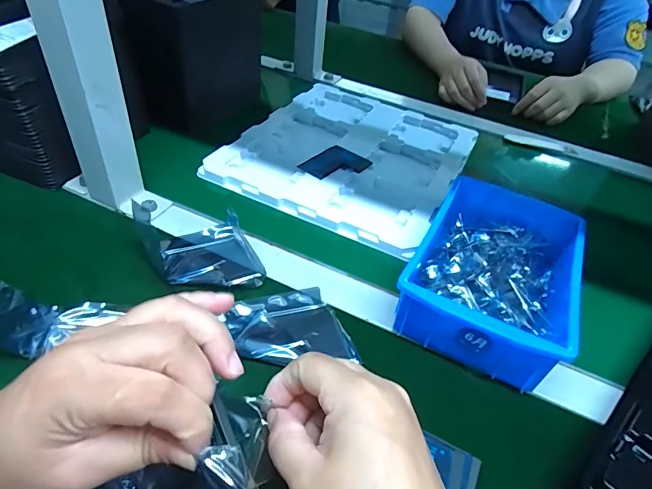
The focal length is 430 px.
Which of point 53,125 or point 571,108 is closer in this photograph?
point 53,125

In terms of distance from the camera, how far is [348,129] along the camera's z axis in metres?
0.63

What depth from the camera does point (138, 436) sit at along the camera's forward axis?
0.610 ft

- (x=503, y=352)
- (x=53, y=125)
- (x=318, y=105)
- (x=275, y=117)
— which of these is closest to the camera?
(x=503, y=352)

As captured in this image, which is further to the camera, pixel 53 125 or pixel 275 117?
pixel 275 117

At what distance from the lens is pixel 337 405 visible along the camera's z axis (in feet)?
0.64

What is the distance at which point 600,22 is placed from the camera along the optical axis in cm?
91.2

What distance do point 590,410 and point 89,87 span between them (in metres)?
0.49

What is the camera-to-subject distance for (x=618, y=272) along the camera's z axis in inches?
18.87

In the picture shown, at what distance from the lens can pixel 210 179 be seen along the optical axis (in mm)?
522

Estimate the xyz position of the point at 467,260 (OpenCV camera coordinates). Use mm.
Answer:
(134, 15, 409)

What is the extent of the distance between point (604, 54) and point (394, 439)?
105.0cm

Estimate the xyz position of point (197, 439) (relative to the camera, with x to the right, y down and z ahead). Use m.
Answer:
(-0.052, 0.079, 0.177)

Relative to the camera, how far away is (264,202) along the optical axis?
1.645 feet

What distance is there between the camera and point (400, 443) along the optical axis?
0.18 meters

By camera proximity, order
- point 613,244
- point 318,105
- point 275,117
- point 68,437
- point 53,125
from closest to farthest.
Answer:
point 68,437, point 53,125, point 613,244, point 275,117, point 318,105

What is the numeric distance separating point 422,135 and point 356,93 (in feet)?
0.48

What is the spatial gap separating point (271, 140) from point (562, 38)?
2.457ft

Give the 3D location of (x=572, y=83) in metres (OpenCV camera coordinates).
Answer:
(0.424, -0.278, 0.747)

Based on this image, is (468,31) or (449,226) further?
(468,31)

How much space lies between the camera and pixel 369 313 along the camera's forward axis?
396 mm

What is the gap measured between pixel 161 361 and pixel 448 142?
1.912ft

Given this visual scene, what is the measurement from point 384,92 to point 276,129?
0.773 feet
